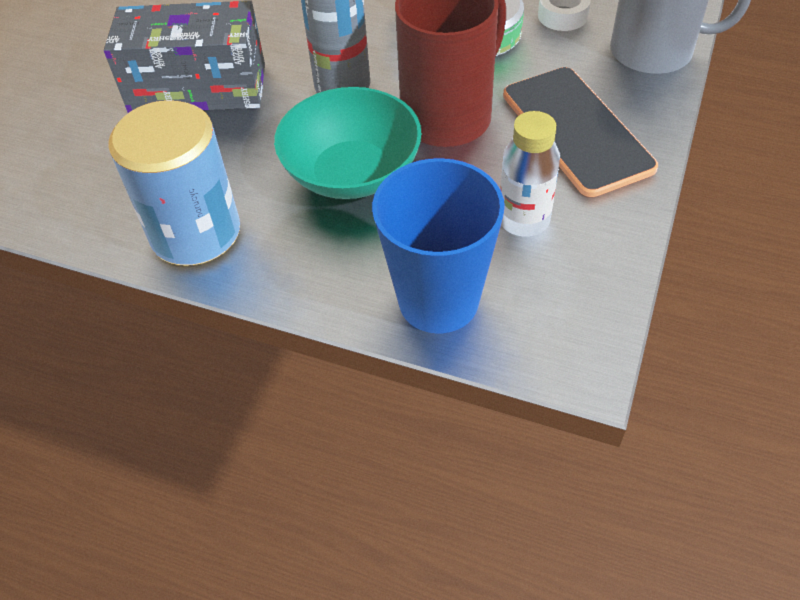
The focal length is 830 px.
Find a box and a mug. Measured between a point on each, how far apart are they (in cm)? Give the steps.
Box: pixel (187, 55), depth ≈ 72.2 cm
Mug: pixel (449, 65), depth ≈ 66.0 cm
Gap across the image ≈ 22.5 cm
Depth gap = 72.2 − 66.0 = 6.2 cm
Straight-line distance = √(gap across the image² + depth gap²) = √(22.5² + 6.2²) = 23.3 cm
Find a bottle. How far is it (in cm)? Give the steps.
Position in the image: (530, 174)
Opposite edges: (502, 171), (556, 176)
Size in pixels = √((556 − 502)² + (176 − 171)²) = 54 px
Physical size ≈ 4.0 cm
Distance from the camera = focal length × physical size / size in pixels = 830 × 4.0 / 54 = 61.5 cm
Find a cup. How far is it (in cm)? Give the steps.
Position in the image: (438, 223)
Opposite edges: (425, 160), (470, 320)
Size in pixels = √((470 − 425)² + (320 − 160)²) = 166 px
Physical size ≈ 12.2 cm
Distance from the camera = focal length × physical size / size in pixels = 830 × 12.2 / 166 = 61.0 cm
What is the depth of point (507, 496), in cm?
122.4
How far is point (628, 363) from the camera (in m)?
0.590
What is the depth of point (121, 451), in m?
1.293
